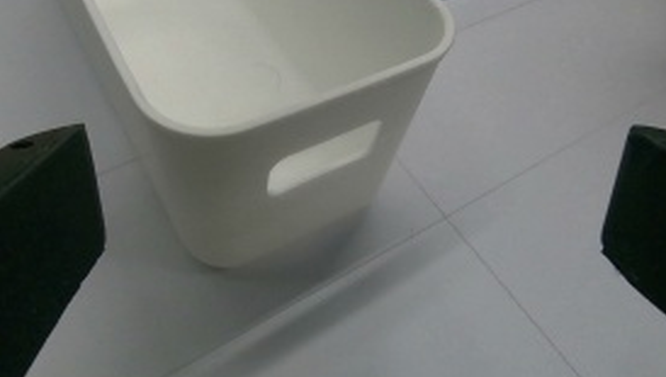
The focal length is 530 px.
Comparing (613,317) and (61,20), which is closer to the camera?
(613,317)

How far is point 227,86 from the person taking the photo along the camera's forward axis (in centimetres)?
26.2

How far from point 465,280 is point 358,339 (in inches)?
2.06

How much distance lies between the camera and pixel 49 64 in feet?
0.848

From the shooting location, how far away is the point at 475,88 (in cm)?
28.1

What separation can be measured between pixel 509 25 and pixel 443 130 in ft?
0.320

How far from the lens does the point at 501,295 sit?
21.7cm

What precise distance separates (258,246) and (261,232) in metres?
0.012

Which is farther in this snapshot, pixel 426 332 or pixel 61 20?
pixel 61 20

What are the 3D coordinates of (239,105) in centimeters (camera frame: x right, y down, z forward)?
(-4.6, -4.0, 25.5)

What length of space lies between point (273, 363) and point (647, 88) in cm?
25.3

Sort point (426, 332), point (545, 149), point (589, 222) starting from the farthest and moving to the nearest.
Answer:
point (545, 149), point (589, 222), point (426, 332)

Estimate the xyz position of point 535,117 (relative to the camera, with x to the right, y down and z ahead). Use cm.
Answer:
(10.4, -3.6, 27.5)

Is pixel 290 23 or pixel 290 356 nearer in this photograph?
pixel 290 356

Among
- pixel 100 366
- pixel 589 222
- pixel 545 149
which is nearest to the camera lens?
pixel 100 366

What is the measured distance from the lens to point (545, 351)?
0.206 metres

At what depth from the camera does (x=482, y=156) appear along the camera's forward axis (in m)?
0.257

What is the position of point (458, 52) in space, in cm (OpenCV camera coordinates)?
(6.9, -7.6, 29.6)

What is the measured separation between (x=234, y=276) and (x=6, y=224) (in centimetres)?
14.6

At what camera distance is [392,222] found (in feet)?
0.756

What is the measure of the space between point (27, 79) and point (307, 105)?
18.6cm

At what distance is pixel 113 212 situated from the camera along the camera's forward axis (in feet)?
0.714

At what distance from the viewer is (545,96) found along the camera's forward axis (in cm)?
28.5
